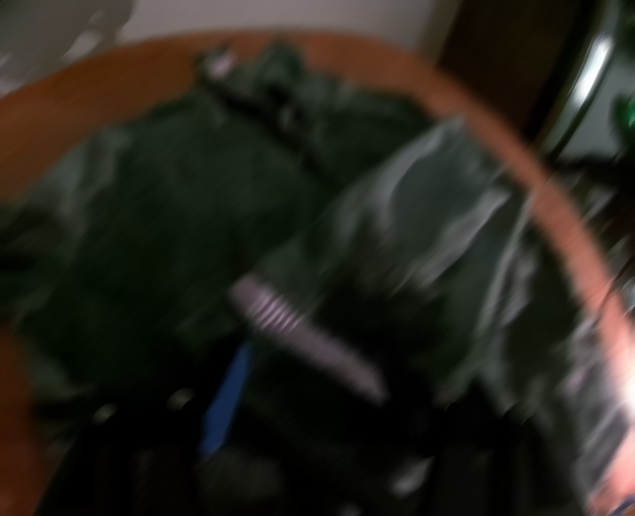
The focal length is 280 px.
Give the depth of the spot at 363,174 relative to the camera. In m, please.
approx. 0.250m

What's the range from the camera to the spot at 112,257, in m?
approx. 0.160m

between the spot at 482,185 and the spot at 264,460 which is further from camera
the spot at 482,185

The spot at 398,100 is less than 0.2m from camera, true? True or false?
false

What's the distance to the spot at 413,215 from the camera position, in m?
approx. 0.214m

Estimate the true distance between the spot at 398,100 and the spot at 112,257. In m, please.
approx. 0.426m

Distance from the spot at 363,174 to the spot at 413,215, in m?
approx. 0.067m

